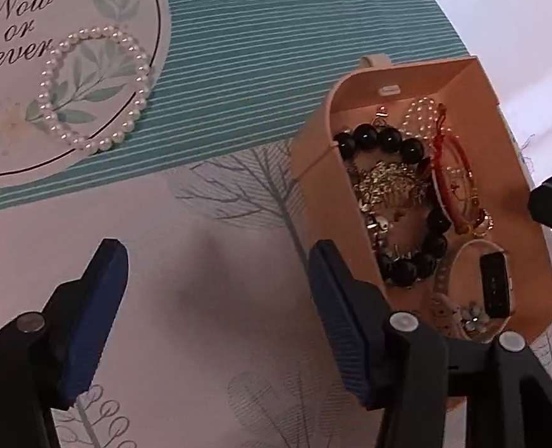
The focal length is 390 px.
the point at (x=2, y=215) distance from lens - 16.0 centimeters
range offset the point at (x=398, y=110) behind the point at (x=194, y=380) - 6.1 centimeters
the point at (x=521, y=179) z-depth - 20.6 centimeters
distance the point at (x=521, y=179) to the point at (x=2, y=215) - 29.3 centimeters
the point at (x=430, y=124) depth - 24.1 centimeters
